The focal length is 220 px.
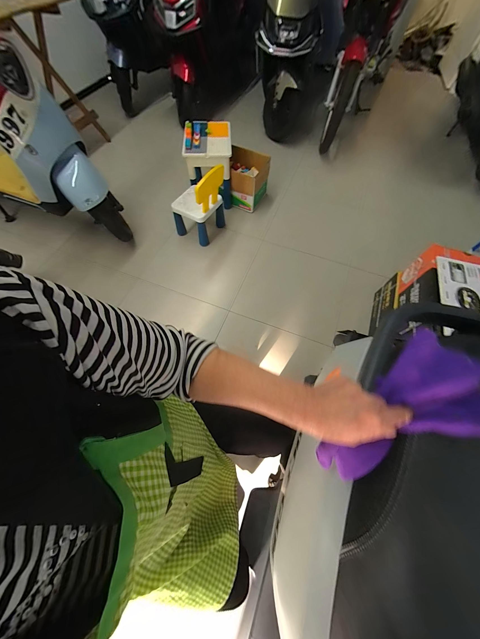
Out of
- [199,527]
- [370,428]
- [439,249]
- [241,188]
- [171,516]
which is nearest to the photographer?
[370,428]

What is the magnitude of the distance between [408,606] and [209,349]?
40.8 centimetres

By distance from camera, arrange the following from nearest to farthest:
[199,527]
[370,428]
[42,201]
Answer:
[370,428], [199,527], [42,201]

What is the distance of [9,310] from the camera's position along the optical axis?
0.139 m

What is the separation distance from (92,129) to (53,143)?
1.308 m

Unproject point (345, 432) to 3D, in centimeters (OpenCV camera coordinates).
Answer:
(12.4, 13.3, 25.2)

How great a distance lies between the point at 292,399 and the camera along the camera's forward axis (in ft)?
0.893

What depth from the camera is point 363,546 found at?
266 mm

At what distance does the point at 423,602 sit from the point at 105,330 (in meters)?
0.493

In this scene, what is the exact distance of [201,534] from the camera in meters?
0.472

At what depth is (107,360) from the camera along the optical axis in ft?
0.656

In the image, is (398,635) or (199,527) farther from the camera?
(199,527)

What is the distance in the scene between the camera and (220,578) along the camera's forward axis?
45.2 cm

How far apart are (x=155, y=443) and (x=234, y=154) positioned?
1910mm

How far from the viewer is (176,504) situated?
0.391 m

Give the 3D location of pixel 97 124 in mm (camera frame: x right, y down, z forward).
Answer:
(-1229, -1680, 1941)

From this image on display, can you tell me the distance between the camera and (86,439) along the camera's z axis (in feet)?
0.561

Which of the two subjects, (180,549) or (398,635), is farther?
(180,549)

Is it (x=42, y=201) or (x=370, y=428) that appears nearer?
(x=370, y=428)

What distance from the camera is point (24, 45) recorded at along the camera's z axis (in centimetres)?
152.4

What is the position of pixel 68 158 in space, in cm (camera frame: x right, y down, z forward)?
(-81.1, -76.3, 106.7)

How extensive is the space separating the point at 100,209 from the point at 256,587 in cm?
163.0

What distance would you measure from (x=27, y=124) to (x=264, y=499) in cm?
163.7
